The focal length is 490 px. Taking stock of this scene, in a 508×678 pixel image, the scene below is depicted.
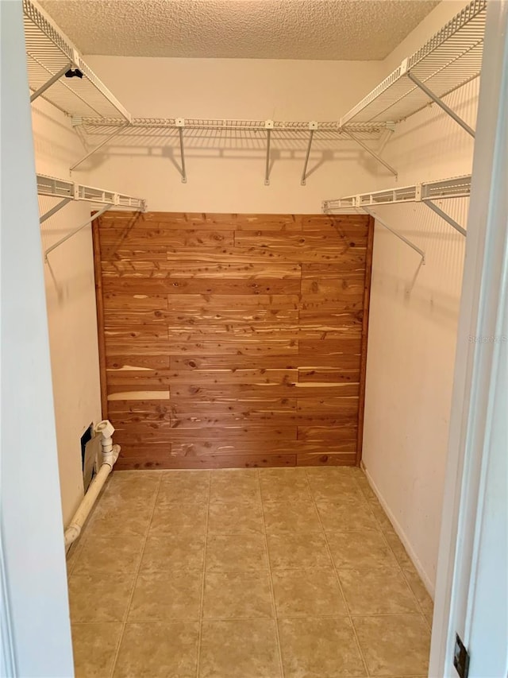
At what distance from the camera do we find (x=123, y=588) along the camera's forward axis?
2215 mm

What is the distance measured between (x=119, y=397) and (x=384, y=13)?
8.41ft

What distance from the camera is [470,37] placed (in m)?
1.52

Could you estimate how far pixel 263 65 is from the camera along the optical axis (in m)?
2.88

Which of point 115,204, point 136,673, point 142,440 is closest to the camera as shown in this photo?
point 136,673

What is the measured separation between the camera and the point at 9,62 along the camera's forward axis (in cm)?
62

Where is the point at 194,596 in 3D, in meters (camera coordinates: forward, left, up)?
(2.17, 0.26, -1.13)

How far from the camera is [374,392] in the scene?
3100mm

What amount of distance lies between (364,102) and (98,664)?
96.0 inches

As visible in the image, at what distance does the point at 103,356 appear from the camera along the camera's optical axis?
3.15m

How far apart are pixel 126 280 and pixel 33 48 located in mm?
1541

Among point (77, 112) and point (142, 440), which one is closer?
point (77, 112)

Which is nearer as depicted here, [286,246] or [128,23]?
[128,23]

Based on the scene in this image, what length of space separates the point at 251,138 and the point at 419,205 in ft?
3.89

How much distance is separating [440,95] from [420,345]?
111cm

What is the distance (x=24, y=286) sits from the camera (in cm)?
66

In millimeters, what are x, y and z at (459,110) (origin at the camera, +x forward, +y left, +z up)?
(1945, -811, 903)

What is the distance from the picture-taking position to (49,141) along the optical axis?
2365 millimetres

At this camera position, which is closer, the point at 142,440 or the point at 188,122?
the point at 188,122

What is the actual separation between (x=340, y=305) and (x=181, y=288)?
102 cm

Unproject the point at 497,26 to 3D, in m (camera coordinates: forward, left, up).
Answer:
(0.67, -0.33, 0.43)

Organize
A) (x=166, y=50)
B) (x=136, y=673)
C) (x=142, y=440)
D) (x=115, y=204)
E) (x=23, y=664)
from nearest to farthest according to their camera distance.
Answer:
(x=23, y=664), (x=136, y=673), (x=115, y=204), (x=166, y=50), (x=142, y=440)

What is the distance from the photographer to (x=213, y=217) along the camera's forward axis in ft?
9.93
